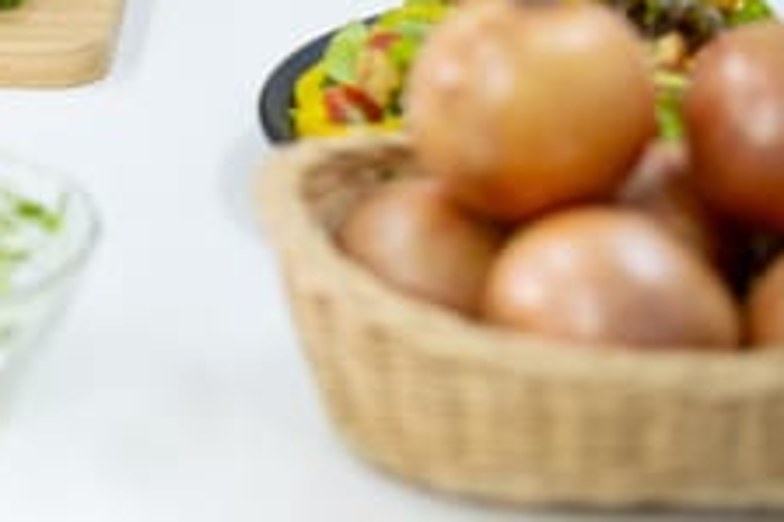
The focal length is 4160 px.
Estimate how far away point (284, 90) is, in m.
1.39
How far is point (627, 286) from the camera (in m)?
1.13
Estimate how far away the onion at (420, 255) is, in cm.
116.6
